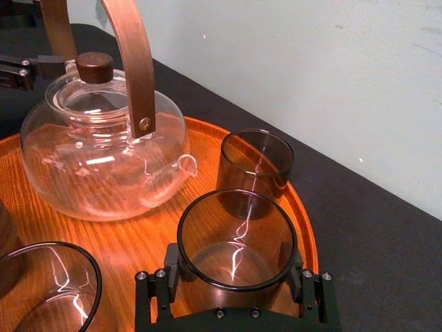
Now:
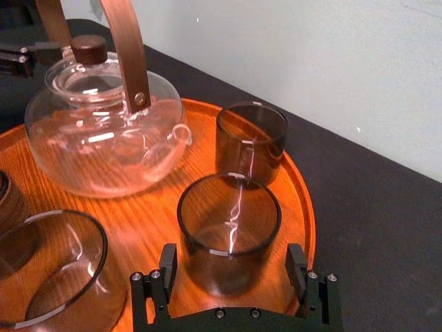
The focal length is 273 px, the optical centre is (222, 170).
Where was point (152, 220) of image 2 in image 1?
[148, 247]
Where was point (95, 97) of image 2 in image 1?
[97, 118]
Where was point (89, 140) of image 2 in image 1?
[87, 163]
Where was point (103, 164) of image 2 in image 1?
[100, 187]
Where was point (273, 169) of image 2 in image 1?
[275, 199]
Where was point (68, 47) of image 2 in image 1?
[72, 61]
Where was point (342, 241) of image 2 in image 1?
[343, 280]
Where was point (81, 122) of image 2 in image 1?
[80, 143]
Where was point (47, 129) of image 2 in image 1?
[43, 147]
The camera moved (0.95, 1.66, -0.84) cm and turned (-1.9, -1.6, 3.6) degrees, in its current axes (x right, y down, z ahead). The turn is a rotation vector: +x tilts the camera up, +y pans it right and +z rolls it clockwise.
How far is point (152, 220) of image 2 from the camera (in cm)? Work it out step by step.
Match in image 1: (148, 247)
Lens distortion: small
Without the rotation = (148, 247) rotated by (1.9, 1.6, -3.6) degrees = (161, 241)
Shift in y = 241 - 220 = 21 px
Pixels from centre = 241 - 170 = 71 px
Depth = (focal length * move down - pixels from centre * move ahead) / shift = (273 * 1.66 - 71 * (-0.84)) / 21 = (453.18 - (-59.64)) / 21 = 512.82 / 21 = 24.4 cm
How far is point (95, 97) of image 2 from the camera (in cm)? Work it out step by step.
Match in image 1: (97, 118)
Lens distortion: small
Without the rotation = (97, 118) rotated by (1.9, 1.6, -3.6) degrees = (102, 117)
Shift in y = 117 - 97 = 20 px
Pixels from centre = 117 - 170 = -53 px
Depth = (focal length * move down - pixels from centre * move ahead) / shift = (273 * 1.66 - (-53) * (-0.84)) / 20 = (453.18 - 44.52) / 20 = 408.66 / 20 = 20.4 cm
